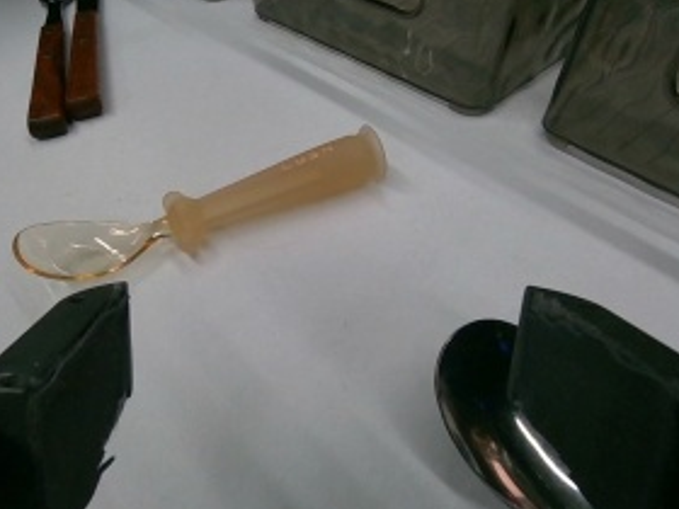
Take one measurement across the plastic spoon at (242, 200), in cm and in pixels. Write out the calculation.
Real span ≈ 13.3 cm
Endpoints: (23, 266), (383, 159)
Span in the image = √((383 - 23)² + (266 - 159)²) = 376 px
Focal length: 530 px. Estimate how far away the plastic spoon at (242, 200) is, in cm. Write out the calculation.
Depth = focal length × real span / span in the image = 530 × 13.3 / 376 = 18.7 cm
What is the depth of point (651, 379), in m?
0.065
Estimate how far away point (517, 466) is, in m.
0.112
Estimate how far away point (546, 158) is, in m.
0.195
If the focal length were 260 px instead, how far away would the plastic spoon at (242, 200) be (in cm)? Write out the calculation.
Depth = focal length × real span / span in the image = 260 × 13.3 / 376 = 9.2 cm
